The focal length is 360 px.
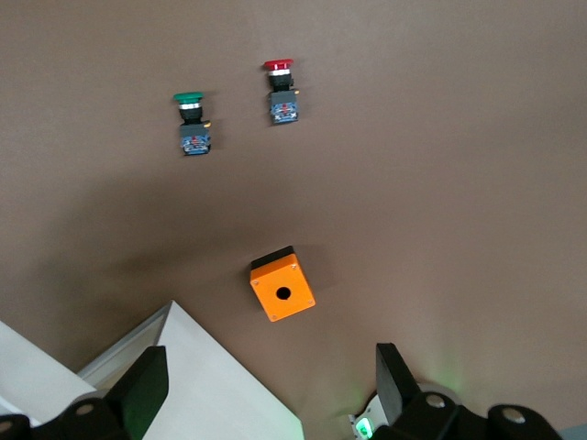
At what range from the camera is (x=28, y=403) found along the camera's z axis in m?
0.297

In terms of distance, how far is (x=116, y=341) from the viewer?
58.7cm

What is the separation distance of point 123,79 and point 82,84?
0.174 feet

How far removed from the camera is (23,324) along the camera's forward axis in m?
0.560

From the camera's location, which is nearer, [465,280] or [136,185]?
[136,185]

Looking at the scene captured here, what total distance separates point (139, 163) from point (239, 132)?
147 mm

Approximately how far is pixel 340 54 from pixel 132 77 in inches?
10.78

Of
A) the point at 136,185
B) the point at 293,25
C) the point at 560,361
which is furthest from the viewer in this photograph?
the point at 560,361

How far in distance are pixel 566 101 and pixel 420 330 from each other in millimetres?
431

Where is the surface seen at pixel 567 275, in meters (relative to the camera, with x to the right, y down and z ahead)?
(0.486, 0.097, 0.629)

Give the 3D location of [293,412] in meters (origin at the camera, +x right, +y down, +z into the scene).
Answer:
(-0.003, 0.371, 0.683)

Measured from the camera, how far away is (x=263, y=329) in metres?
0.608

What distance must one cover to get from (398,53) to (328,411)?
0.639 m

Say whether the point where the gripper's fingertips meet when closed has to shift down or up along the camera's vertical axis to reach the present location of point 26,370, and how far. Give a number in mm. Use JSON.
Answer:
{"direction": "down", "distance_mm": 74}

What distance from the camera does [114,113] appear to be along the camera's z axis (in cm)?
46.9

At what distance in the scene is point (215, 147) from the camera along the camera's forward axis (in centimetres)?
49.7

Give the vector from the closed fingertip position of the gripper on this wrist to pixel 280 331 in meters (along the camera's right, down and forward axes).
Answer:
(-0.016, 0.130, 0.449)

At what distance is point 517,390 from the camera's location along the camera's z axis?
0.717 metres

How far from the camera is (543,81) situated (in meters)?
0.506

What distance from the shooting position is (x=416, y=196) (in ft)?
1.804

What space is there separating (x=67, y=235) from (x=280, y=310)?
0.333 m

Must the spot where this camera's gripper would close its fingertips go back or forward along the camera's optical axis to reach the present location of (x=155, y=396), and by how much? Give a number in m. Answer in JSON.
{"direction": "back", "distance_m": 0.026}

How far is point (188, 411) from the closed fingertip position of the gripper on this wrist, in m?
0.339

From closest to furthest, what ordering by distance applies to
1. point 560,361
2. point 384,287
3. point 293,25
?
point 293,25, point 384,287, point 560,361

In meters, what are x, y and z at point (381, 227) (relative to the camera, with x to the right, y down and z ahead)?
(0.135, 0.010, 0.563)

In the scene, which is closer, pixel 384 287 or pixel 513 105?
pixel 513 105

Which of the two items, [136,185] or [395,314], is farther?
[395,314]
